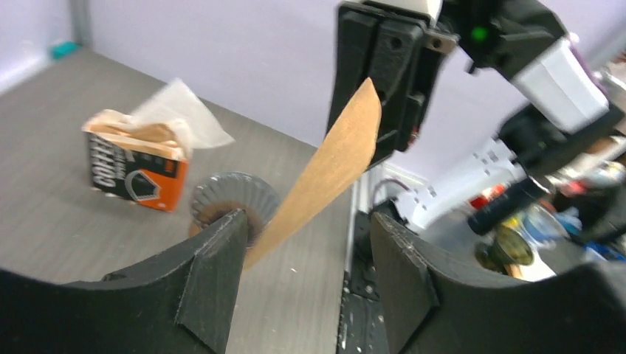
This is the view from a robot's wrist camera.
Question: Is the orange-and-black coffee box @ <134, 175> more in the foreground than point <400, 169>?
(A) No (B) Yes
Answer: (B) Yes

Question: Give me the range from the camera to point <437, 117>.
(A) 76.5 centimeters (B) 43.8 centimeters
Answer: (A) 76.5 centimeters

Question: How far is it from point <508, 262> over to the orange-and-black coffee box @ <134, 175>?
(A) 220.5 centimeters (B) 157.5 centimeters (C) 80.3 centimeters (D) 112.5 centimeters
Answer: (C) 80.3 centimeters

